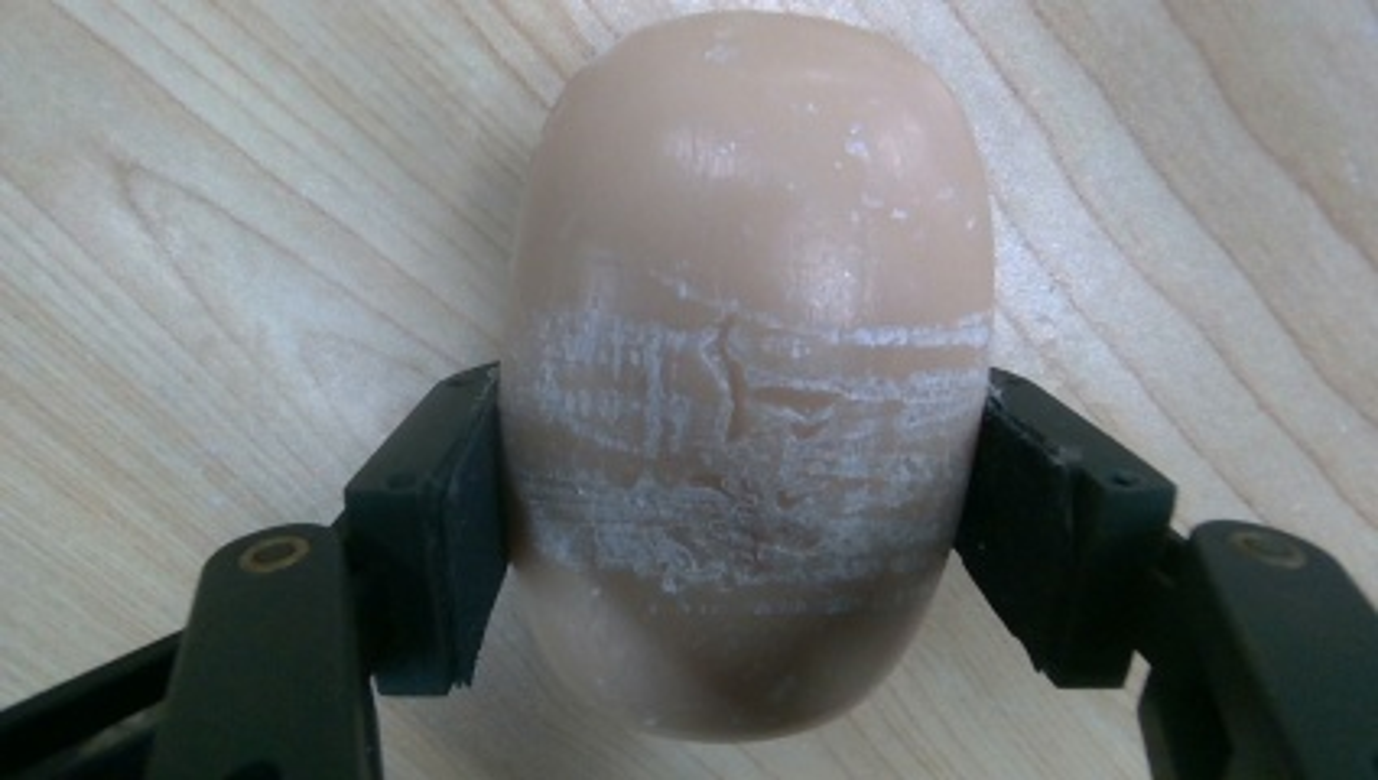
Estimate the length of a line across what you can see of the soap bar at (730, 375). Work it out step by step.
Real size ≈ 4.8 cm
Edge pixels: (501, 356), (984, 397)
Apparent size = √((984 - 501)² + (397 - 356)²) = 485 px
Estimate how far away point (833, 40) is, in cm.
6.4
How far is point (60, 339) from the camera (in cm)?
9.8
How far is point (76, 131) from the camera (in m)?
0.09
